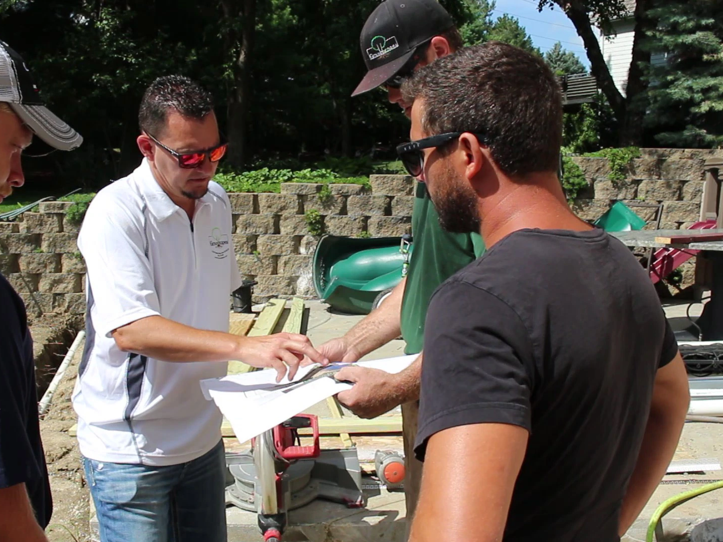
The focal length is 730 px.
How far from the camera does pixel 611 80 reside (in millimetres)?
15632

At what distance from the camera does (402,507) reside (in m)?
4.02

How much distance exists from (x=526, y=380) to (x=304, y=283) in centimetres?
970

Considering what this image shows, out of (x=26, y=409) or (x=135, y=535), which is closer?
(x=26, y=409)

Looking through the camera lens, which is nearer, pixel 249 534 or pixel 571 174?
pixel 249 534

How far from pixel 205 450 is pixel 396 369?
0.75m

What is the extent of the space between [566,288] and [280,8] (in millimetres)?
20112

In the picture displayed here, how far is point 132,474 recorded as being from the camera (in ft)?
7.67

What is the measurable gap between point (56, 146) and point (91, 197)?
981 cm

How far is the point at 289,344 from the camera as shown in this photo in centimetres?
240

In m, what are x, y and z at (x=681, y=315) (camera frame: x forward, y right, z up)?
(9.28, 4.01, -0.56)

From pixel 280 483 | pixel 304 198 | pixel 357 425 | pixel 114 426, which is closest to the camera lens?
pixel 114 426

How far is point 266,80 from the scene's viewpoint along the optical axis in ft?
64.8

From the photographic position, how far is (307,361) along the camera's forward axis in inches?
97.1

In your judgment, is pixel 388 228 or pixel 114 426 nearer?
pixel 114 426

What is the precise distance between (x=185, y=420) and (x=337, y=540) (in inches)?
67.3

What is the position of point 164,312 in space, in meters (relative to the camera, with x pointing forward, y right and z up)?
(2.44, -0.66, -0.14)

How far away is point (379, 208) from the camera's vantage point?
10.8 metres

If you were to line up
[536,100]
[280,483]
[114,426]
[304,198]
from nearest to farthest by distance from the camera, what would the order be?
1. [536,100]
2. [114,426]
3. [280,483]
4. [304,198]

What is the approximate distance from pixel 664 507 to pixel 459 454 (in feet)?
8.69

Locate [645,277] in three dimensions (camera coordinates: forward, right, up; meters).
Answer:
(1.47, 0.56, -0.01)

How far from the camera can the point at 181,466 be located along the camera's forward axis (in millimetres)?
2428

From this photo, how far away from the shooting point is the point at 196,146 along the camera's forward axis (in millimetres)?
2571
